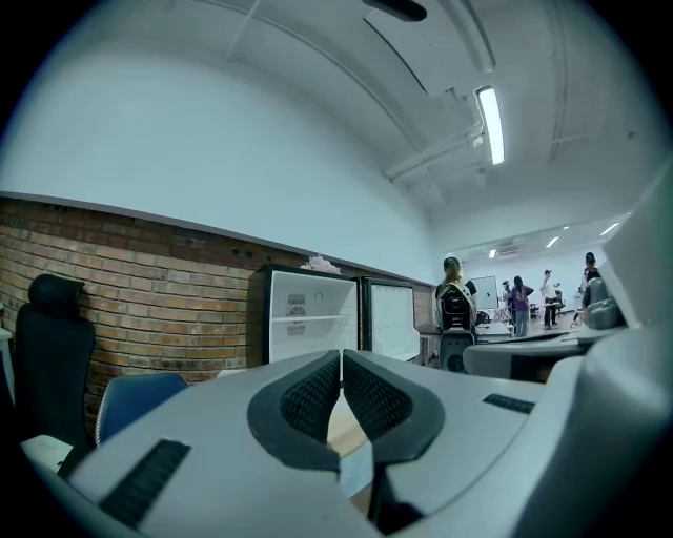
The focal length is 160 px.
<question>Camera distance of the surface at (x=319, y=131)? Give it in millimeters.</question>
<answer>Estimated at 1141 mm.</answer>
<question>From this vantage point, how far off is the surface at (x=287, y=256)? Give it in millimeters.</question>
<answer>Estimated at 962 mm.</answer>
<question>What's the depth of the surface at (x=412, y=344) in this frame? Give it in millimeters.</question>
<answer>Around 816 mm.</answer>
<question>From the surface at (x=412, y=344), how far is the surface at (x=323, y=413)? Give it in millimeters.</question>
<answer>~918 mm</answer>
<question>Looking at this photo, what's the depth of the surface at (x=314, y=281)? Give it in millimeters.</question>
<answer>657 mm or so.</answer>
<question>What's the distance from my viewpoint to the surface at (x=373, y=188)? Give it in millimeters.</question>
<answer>I'd say 1586 mm.</answer>
